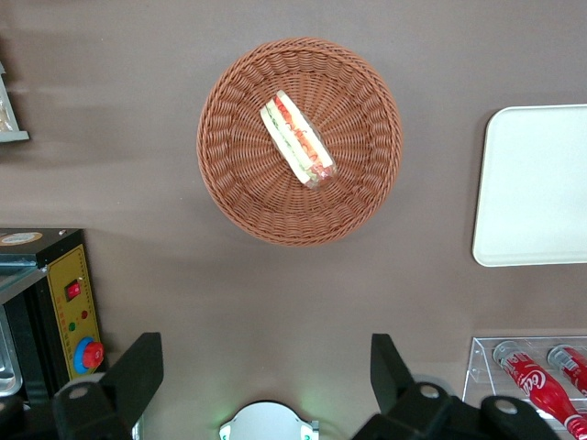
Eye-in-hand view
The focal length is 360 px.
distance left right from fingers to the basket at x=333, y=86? Right by 6.9 cm.
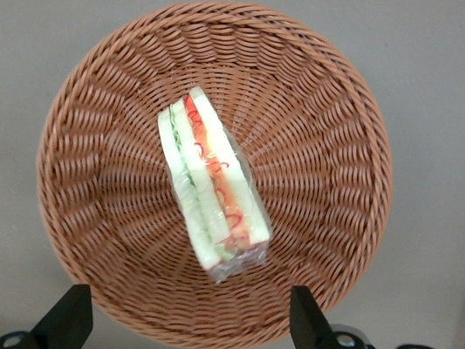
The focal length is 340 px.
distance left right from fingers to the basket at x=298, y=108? Right by 8.6 cm.
